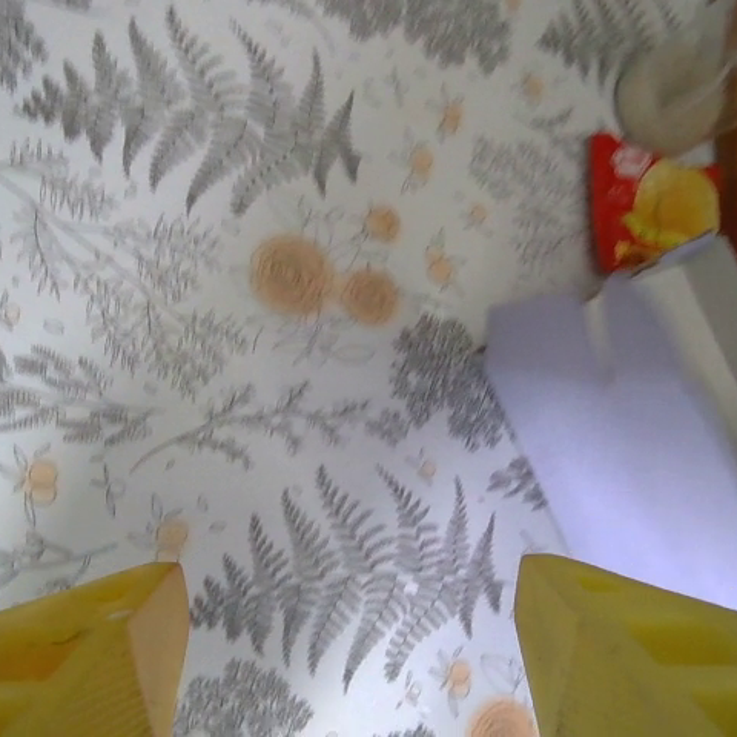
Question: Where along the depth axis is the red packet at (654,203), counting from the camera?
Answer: 350 millimeters

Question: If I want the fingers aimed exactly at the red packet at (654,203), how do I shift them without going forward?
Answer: 182 millimeters to the right, 7 millimeters up

